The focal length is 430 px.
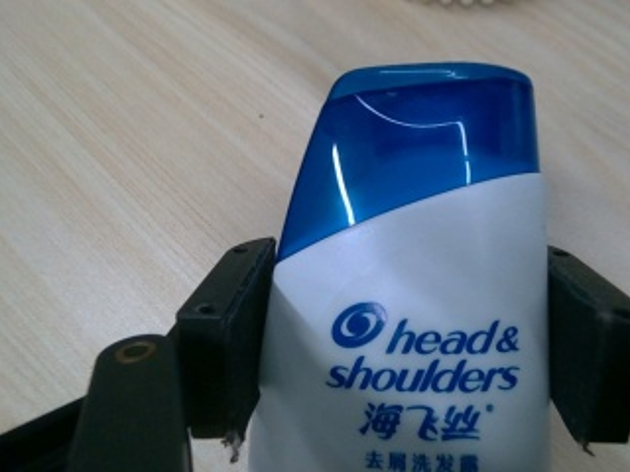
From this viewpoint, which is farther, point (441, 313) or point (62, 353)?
point (62, 353)

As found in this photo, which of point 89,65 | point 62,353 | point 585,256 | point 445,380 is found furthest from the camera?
point 89,65

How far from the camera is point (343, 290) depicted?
0.077 metres

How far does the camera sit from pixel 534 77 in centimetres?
14.0

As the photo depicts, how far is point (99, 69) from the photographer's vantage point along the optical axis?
6.71 inches

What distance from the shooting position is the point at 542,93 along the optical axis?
0.138m

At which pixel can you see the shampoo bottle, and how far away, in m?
[408, 333], 0.073 m

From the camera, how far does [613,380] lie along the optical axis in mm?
66

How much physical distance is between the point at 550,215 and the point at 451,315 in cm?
7.8

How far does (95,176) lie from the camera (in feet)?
0.523

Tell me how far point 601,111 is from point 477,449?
0.394ft

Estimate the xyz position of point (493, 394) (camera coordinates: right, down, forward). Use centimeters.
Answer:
(3.1, 2.7, 7.1)

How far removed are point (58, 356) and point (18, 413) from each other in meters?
0.020

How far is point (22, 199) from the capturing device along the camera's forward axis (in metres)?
0.162

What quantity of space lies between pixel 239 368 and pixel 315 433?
18 millimetres

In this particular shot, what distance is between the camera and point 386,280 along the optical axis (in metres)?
0.075

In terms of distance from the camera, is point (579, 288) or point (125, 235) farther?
point (125, 235)

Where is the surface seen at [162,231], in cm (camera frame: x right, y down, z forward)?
(-5.1, -0.2, 14.9)
